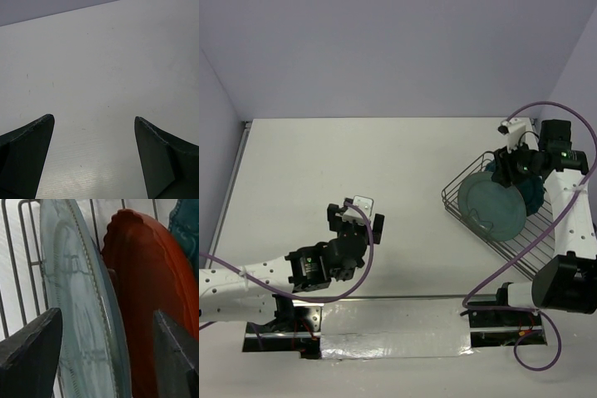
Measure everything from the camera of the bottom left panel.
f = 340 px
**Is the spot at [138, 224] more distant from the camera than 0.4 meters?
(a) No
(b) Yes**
(a) No

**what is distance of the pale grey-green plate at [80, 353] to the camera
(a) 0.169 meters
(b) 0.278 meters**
(b) 0.278 meters

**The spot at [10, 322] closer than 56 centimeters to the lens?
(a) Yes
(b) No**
(a) Yes

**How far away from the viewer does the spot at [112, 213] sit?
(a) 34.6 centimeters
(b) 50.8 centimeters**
(a) 34.6 centimeters

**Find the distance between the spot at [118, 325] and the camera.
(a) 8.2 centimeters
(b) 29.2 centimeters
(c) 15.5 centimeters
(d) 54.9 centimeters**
(c) 15.5 centimeters

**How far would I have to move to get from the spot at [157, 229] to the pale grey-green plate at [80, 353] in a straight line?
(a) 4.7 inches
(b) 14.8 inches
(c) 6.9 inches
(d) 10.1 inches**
(a) 4.7 inches

